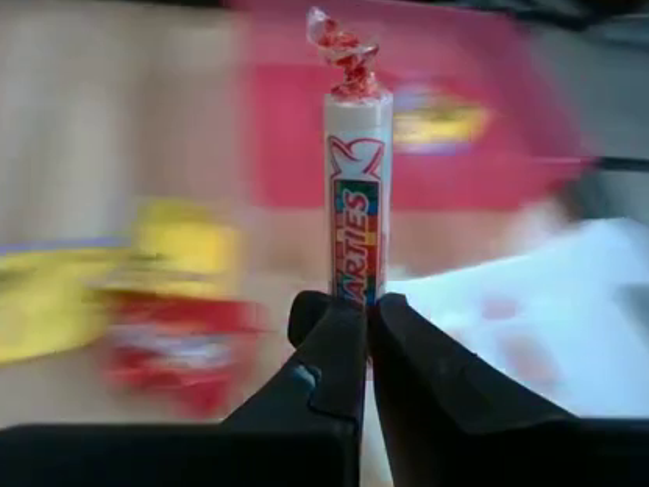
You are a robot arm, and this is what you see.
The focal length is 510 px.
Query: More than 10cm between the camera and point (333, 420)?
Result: No
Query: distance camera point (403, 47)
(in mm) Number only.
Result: 475
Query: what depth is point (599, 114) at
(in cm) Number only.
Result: 203.2
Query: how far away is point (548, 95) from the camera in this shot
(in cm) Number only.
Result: 41.1
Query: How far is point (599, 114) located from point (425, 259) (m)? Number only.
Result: 2.042
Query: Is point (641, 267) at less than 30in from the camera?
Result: Yes
